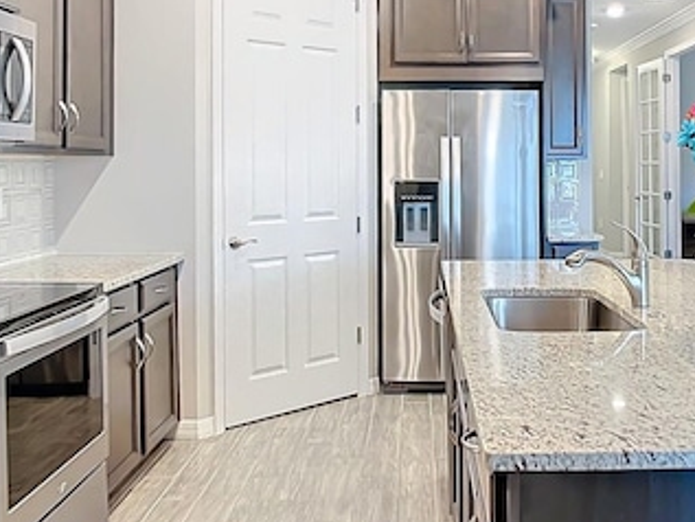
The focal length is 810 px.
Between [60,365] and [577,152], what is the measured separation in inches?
125

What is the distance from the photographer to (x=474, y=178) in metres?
4.41

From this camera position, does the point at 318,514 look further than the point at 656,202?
No

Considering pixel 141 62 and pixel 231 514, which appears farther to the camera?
pixel 141 62

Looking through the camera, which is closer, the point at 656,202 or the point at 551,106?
the point at 551,106

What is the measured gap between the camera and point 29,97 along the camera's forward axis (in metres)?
2.65

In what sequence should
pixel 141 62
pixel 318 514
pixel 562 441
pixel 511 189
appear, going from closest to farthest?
pixel 562 441, pixel 318 514, pixel 141 62, pixel 511 189

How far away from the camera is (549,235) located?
14.8 feet

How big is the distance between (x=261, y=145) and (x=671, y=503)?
3.01 meters

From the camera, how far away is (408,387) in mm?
4560

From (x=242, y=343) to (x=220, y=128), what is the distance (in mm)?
1005

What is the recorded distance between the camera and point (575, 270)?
9.52 ft

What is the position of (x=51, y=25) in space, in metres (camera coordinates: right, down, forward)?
(-1.09, -0.88, 3.05)

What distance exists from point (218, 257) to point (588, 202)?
2216mm

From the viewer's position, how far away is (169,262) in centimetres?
356

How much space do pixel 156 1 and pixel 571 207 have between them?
2.53m

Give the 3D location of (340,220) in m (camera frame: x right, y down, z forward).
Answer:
(-0.03, -0.22, 4.26)

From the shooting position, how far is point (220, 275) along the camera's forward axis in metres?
3.82

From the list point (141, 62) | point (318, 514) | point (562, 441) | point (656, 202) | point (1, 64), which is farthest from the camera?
point (656, 202)

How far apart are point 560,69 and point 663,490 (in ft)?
12.4

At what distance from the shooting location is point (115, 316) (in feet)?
9.79

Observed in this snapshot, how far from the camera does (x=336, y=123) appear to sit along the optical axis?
421 centimetres

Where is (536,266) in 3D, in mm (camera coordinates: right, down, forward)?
(716, 18, 3042)
